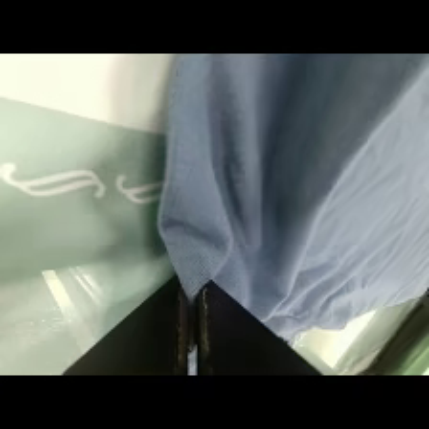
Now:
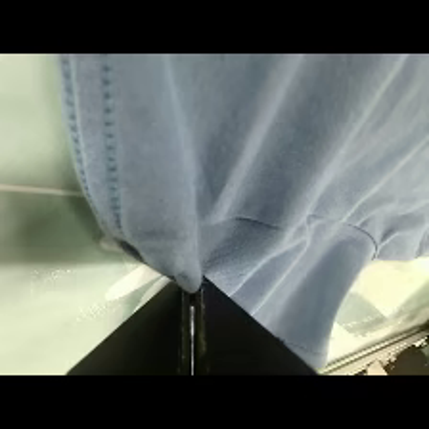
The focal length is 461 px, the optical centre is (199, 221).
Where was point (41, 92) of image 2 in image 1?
out of view
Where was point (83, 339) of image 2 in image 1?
out of view
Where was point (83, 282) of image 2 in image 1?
out of view
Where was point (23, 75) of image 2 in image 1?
out of view
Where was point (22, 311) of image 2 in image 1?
out of view
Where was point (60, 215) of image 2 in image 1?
out of view
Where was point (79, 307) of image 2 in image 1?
out of view
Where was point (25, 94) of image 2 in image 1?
out of view
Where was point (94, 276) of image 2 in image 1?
out of view
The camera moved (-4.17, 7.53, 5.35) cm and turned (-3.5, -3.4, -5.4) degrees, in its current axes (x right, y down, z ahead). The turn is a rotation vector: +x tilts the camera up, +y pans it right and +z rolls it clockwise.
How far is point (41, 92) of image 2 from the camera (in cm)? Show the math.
Same point in image 1: out of view, so can't triangulate
Estimated depth ≈ 10.2 cm
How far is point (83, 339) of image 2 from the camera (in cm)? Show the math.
Same point in image 1: out of view, so can't triangulate
Estimated depth ≈ 17.7 cm
